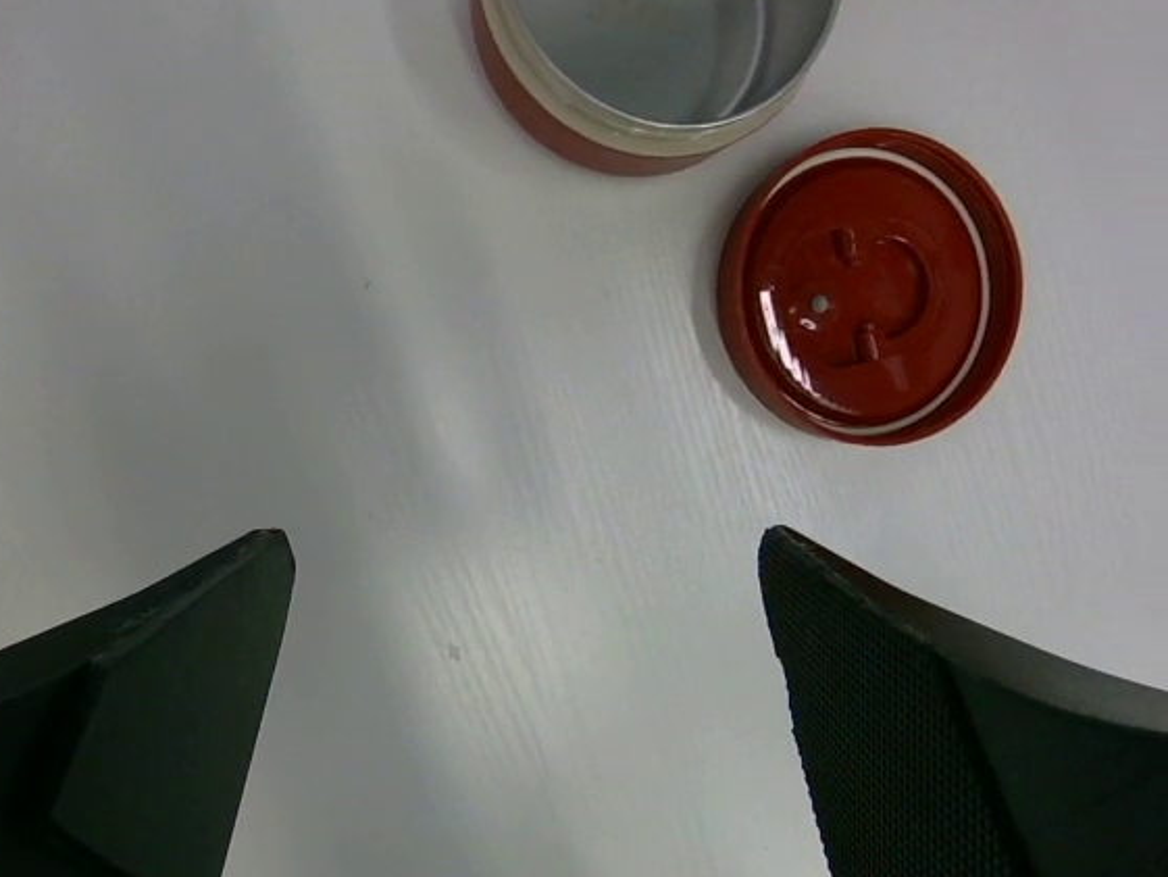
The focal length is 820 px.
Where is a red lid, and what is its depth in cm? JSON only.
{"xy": [869, 267], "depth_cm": 30.9}
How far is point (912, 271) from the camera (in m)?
0.31
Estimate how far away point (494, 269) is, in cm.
29.1
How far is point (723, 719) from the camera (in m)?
0.31
